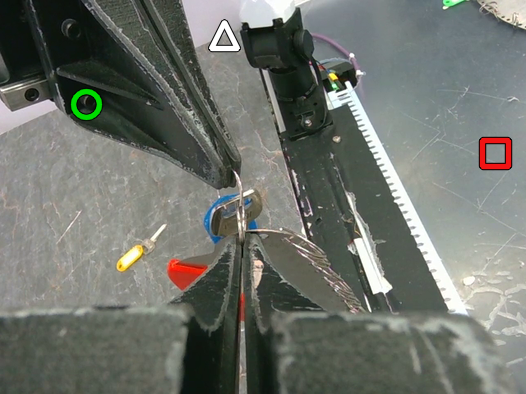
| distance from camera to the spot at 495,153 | 17 inches |
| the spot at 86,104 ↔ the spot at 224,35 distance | 27 inches |
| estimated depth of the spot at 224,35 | 30 inches |
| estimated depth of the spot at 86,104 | 6 inches |
